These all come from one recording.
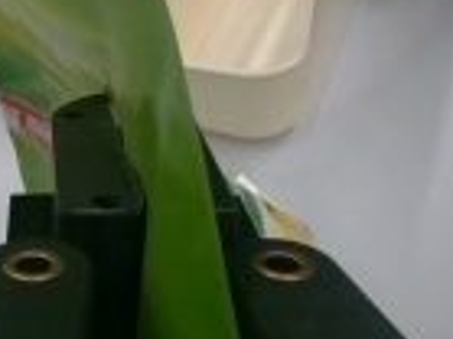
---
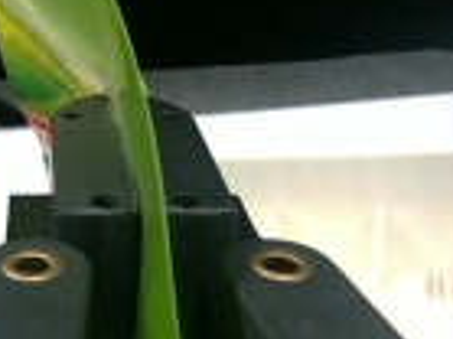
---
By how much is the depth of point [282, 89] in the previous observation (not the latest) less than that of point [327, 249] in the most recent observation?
7.2 cm
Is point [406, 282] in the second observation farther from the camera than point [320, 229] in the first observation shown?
Yep
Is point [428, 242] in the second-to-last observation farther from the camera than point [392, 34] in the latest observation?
Nope
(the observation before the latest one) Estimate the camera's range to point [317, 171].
31.6 cm
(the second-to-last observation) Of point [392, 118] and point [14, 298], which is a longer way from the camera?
Point [392, 118]
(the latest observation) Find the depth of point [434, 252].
35.7 cm
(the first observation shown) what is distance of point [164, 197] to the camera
8.3 cm
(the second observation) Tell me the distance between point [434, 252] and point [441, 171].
5.3 cm
